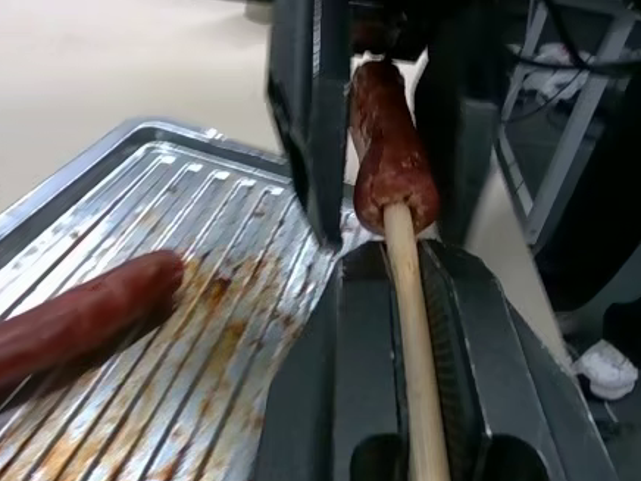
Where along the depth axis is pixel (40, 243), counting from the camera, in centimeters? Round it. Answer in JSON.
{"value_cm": 21}
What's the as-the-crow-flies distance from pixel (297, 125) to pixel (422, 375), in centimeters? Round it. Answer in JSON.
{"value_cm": 6}
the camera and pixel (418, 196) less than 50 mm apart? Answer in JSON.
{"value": false}
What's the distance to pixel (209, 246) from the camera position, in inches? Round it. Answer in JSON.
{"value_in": 9}
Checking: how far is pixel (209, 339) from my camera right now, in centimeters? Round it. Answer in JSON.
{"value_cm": 18}
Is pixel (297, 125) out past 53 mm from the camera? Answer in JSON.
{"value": true}
